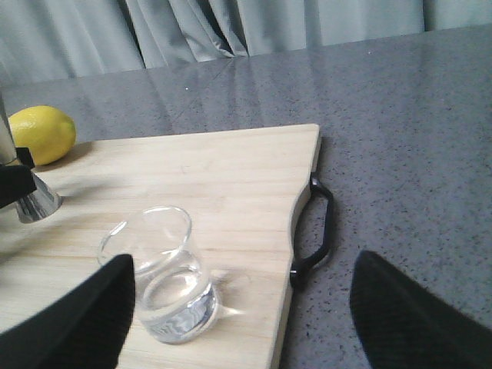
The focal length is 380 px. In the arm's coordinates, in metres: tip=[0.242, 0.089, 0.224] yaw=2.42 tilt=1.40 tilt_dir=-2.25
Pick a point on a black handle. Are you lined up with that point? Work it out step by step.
Black handle: at (301, 267)
Spot straight below the gripper: below the image
Gap right in the image ~ 0.011 m
Gap up in the image ~ 0.089 m
Image right, in the arm's axes = (cos(yaw), sin(yaw)) = (cos(2.42), sin(2.42)) = (-0.751, 0.661)
Image up, in the arm's axes = (-sin(yaw), cos(yaw)) = (-0.661, -0.751)
Move = gap right * image right + gap up * image up = 0.011 * (-0.751, 0.661) + 0.089 * (-0.661, -0.751) = (-0.067, -0.060) m
Goal = tip + move = (0.242, 0.089) + (-0.067, -0.060) = (0.175, 0.029) m
Length of the move = sqrt((-0.067)**2 + (-0.060)**2) = 0.090 m
Lined up (within 0.02 m)? 0.090 >= 0.02, so no
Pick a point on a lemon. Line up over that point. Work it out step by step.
Lemon: at (43, 128)
Spot straight below the gripper: below the image
Gap right in the image ~ -0.226 m
Gap up in the image ~ 0.295 m
Image right, in the arm's axes = (cos(yaw), sin(yaw)) = (cos(2.42), sin(2.42)) = (-0.751, 0.661)
Image up, in the arm's axes = (-sin(yaw), cos(yaw)) = (-0.661, -0.751)
Move = gap right * image right + gap up * image up = -0.226 * (-0.751, 0.661) + 0.295 * (-0.661, -0.751) = (-0.025, -0.371) m
Goal = tip + move = (0.242, 0.089) + (-0.025, -0.371) = (0.217, -0.282) m
Length of the move = sqrt((-0.025)**2 + (-0.371)**2) = 0.372 m
Lined up before the move (within 0.02 m)? 0.372 >= 0.02, so no
